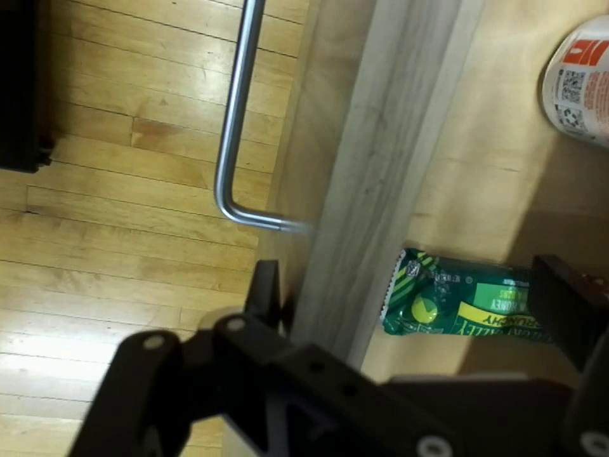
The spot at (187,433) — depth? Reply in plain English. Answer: 4.5 in from the camera.
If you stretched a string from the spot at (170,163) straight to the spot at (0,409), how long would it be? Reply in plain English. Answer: Around 28.2 in.
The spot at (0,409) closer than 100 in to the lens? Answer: yep
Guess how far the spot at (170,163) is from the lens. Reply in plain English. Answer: Somewhere near 36.6 in.
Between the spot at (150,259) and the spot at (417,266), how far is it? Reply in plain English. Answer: 34.0 in or so.
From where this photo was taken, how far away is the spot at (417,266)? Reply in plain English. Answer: 8.8 in or so.
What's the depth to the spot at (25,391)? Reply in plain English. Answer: Depth: 42.6 in.
